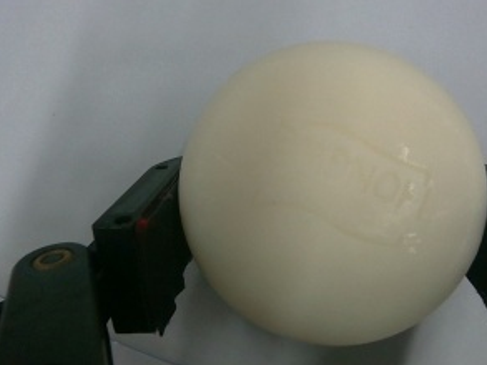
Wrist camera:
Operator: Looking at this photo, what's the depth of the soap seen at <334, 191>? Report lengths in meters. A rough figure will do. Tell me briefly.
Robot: The range from the camera to the soap seen at <334, 191> is 0.06 meters.
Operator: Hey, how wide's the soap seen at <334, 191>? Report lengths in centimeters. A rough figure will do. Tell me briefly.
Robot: Side to side, the width of the soap seen at <334, 191> is about 6 centimeters.
